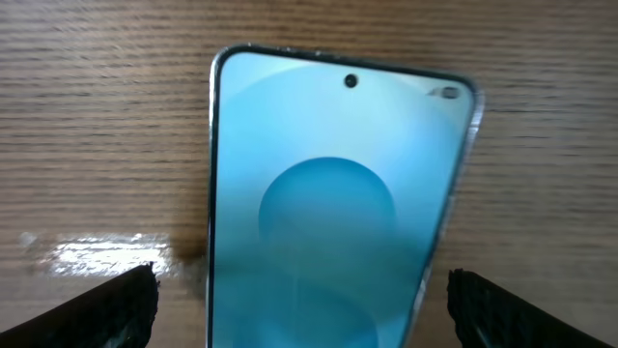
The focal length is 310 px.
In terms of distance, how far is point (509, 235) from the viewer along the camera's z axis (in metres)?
0.11

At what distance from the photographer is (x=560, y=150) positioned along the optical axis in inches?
3.88

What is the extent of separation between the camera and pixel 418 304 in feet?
0.37

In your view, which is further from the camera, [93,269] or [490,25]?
[93,269]

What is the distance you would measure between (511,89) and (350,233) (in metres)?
0.06

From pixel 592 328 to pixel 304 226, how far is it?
12.7cm

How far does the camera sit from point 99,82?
88mm

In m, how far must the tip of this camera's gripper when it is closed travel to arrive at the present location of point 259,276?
0.02

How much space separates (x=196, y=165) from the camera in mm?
96

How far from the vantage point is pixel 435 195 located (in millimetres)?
92

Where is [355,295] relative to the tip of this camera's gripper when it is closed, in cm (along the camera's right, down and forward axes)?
(1.6, 0.6, 0.7)

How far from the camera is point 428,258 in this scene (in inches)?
3.99

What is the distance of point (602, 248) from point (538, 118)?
0.06 m

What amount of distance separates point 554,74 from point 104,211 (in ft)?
0.47

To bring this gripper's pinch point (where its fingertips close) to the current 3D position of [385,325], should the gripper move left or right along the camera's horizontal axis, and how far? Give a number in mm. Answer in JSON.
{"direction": "right", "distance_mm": 27}

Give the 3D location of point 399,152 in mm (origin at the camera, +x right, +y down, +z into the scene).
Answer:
(25, -6, 87)

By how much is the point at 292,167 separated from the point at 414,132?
35mm

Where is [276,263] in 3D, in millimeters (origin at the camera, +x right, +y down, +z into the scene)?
(-10, 27, 97)

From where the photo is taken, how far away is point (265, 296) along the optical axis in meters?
0.10

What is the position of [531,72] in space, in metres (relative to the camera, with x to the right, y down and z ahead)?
(0.065, -0.030, 0.090)

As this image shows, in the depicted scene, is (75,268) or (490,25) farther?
(75,268)

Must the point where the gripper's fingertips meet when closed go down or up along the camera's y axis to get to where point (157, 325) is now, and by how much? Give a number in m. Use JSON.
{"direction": "down", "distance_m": 0.022}

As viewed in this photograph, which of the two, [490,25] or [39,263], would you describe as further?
[39,263]

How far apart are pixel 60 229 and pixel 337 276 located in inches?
3.63

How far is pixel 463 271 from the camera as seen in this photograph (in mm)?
107
